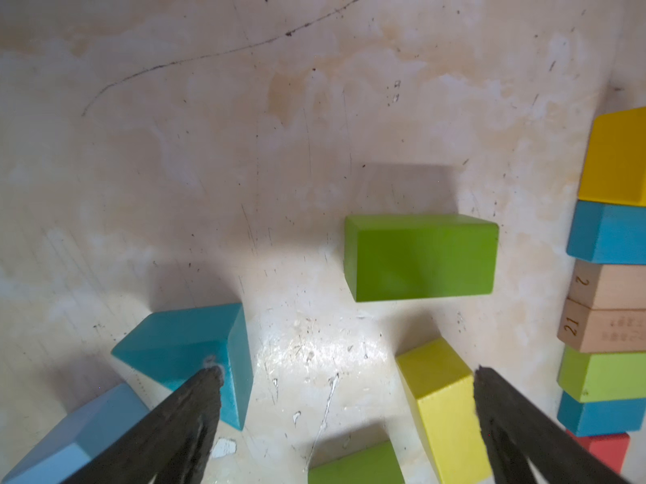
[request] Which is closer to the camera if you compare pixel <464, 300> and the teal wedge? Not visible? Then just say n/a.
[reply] the teal wedge
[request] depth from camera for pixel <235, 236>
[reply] 12.8 cm
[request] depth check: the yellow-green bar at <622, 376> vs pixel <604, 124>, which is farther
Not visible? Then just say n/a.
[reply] the yellow-green bar at <622, 376>
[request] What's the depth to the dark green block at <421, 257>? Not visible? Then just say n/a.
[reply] 10.6 cm
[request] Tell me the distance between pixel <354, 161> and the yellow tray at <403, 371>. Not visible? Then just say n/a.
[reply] n/a
